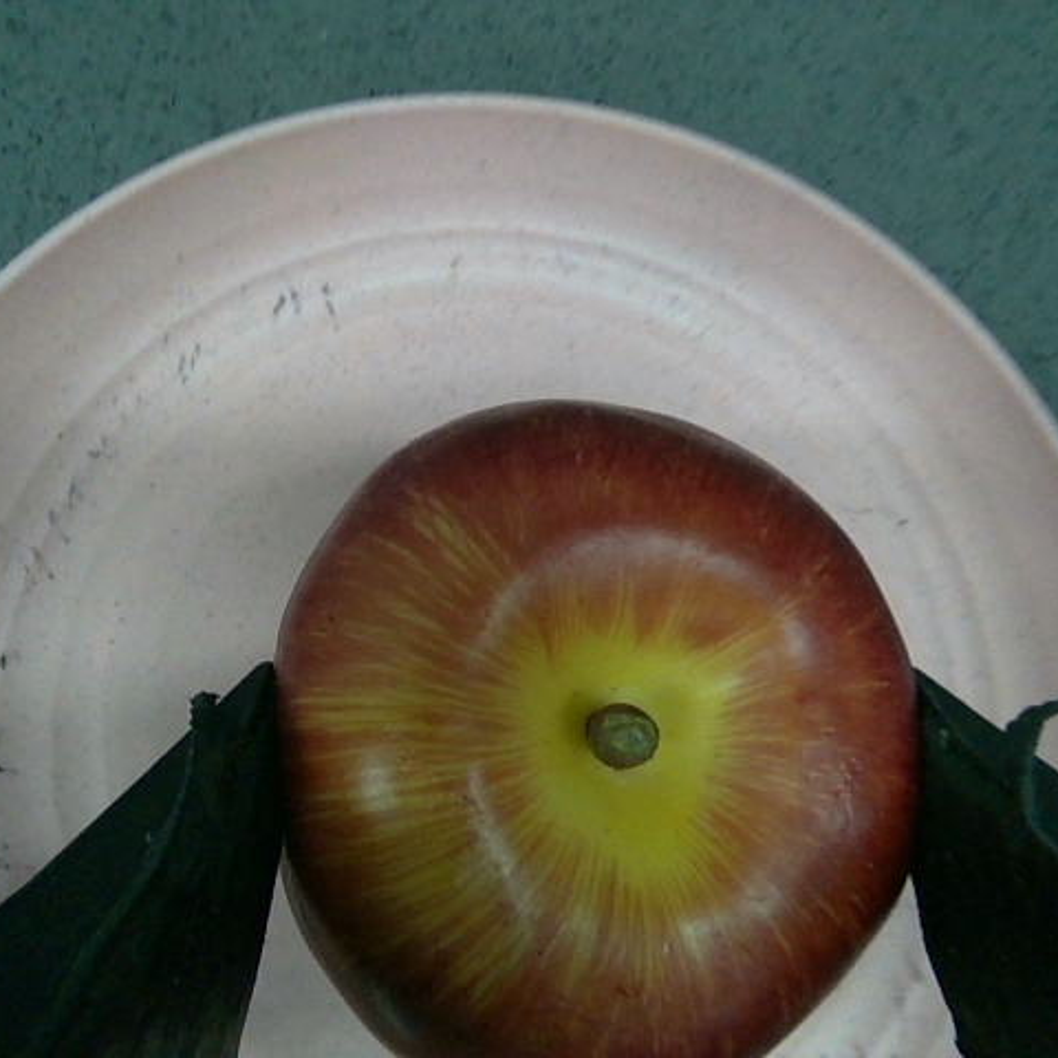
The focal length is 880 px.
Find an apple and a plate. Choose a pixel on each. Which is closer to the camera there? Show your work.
Apple: at (598, 677), depth ≈ 8.5 cm
Plate: at (84, 505), depth ≈ 15.7 cm
Compare the depths: 8.5 < 15.7
Closer: apple
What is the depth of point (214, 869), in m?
0.068
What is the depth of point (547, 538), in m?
0.087
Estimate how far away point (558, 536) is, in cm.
8.7
